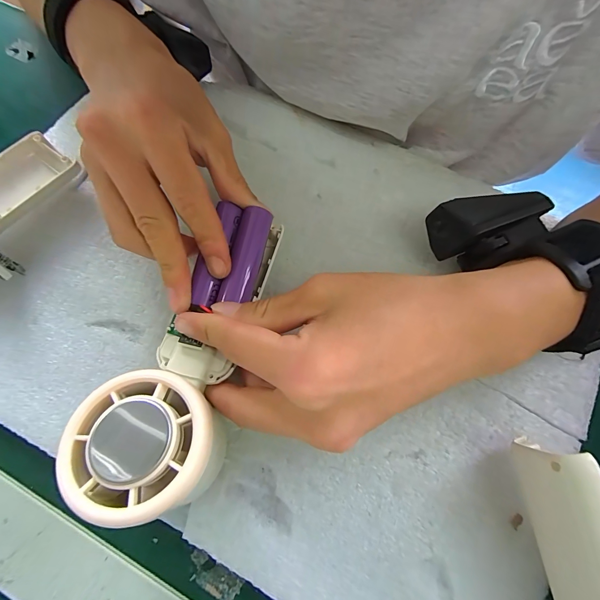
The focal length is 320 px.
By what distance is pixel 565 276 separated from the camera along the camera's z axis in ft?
0.455

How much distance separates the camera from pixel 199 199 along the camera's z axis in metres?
0.153

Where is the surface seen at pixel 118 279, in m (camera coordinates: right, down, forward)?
(-0.117, -0.013, 0.203)

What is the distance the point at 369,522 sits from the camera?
0.526 ft

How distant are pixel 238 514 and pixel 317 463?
47mm

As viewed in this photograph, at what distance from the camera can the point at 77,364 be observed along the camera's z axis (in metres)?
0.185

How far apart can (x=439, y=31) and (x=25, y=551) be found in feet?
1.125

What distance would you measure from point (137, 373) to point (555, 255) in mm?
195

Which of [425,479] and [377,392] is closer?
[377,392]

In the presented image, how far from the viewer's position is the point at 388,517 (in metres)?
0.161

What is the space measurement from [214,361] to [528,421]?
0.570ft

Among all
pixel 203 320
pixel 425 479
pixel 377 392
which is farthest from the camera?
pixel 425 479

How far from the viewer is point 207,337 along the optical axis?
14.7cm

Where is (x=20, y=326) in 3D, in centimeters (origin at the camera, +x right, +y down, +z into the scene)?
(-16.9, 1.6, 19.1)

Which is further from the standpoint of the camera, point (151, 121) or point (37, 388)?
point (37, 388)

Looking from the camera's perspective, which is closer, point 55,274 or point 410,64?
point 410,64

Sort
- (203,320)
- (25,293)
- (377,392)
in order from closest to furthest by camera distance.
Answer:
(377,392), (203,320), (25,293)

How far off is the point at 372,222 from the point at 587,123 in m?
0.124

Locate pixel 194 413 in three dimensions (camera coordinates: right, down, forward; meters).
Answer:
(-0.043, 0.046, 0.129)

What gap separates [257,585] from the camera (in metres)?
0.153

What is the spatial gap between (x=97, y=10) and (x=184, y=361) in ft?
0.671

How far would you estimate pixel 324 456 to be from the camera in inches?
6.77

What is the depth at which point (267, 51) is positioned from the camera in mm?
205
